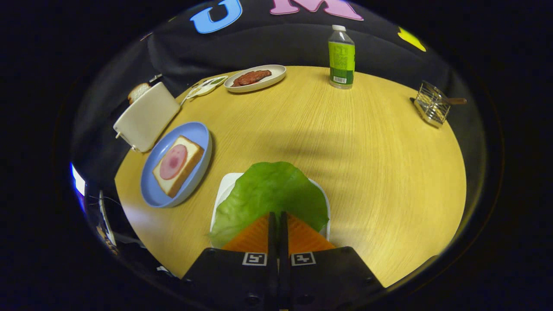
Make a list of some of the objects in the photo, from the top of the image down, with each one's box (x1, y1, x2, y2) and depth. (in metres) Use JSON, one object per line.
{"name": "white plate", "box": [224, 64, 286, 93], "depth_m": 0.377}
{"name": "cooked meat", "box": [232, 70, 272, 87], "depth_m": 0.350}
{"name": "white plate", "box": [194, 76, 228, 96], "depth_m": 0.411}
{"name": "bread slice", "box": [153, 135, 204, 198], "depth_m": 0.180}
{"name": "pink ham slice", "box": [160, 144, 188, 180], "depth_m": 0.206}
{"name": "white plate", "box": [210, 173, 331, 241], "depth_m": 0.184}

